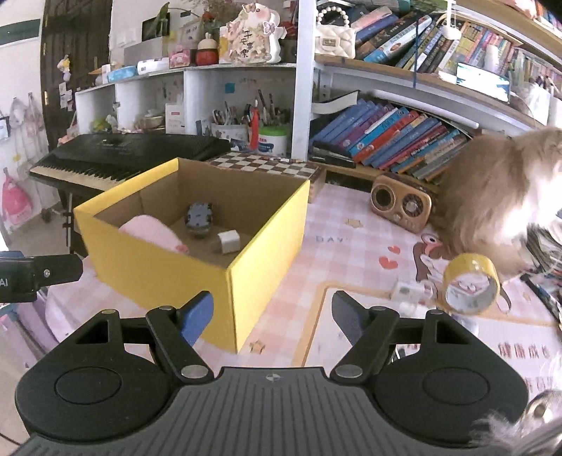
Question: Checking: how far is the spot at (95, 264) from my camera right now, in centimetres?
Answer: Approx. 30.0 cm

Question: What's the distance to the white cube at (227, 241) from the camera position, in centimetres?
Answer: Approx. 38.0 cm

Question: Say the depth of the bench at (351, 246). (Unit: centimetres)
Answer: Approx. 42.9 cm

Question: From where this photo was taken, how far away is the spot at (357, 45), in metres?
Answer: Approx. 0.514 m

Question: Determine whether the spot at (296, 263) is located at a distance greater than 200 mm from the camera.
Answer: Yes

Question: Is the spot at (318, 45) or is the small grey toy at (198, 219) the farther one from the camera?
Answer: The spot at (318, 45)

